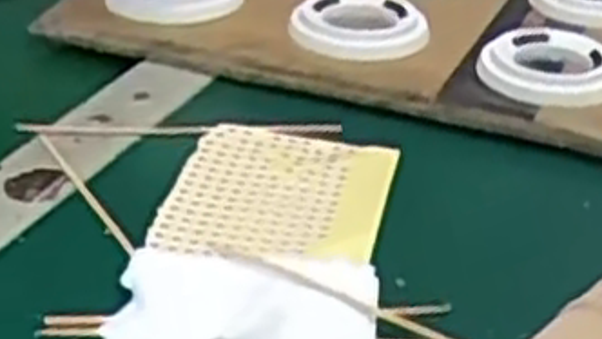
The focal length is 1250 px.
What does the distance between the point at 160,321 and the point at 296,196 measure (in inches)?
4.45

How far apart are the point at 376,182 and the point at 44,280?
15.4cm

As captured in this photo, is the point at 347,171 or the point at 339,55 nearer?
the point at 347,171

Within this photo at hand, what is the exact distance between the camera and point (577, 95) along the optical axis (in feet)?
2.030

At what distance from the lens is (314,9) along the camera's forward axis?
674 mm

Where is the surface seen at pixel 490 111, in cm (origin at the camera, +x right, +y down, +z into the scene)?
(9.1, -2.8, 59.5)

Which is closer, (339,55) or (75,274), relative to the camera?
(75,274)

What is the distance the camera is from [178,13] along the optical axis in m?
0.683

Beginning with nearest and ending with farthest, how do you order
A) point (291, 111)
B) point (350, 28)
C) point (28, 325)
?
point (28, 325) < point (291, 111) < point (350, 28)

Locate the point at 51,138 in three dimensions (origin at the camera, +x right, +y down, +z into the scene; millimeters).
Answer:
(-112, -14, 580)

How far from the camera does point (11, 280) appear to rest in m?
0.482

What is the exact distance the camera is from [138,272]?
1.558 ft

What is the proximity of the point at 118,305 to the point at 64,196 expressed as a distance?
9.3 cm

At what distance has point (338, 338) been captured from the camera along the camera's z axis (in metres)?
0.453

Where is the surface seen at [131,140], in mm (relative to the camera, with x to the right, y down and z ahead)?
(-78, -13, 588)

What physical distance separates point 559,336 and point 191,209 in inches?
8.65

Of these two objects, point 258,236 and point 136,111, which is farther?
point 136,111

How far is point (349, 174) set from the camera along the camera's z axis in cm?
56.1

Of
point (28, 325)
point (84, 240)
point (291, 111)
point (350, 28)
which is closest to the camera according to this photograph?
point (28, 325)

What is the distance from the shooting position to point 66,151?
57.0 cm

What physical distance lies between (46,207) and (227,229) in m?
0.078

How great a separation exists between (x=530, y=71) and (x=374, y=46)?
0.275 ft

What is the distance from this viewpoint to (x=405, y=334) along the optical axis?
457 mm
